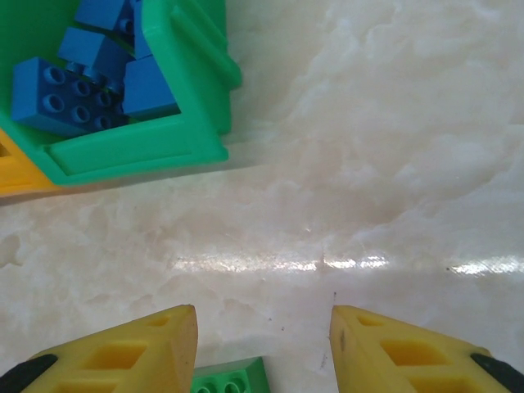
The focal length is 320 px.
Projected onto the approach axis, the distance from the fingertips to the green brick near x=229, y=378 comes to 3.3 cm.
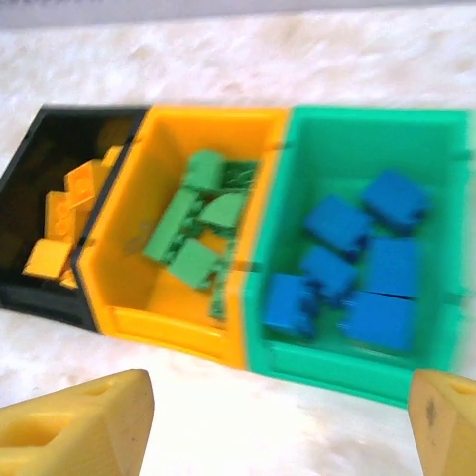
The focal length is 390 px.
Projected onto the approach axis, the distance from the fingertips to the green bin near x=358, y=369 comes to 10.5 cm.
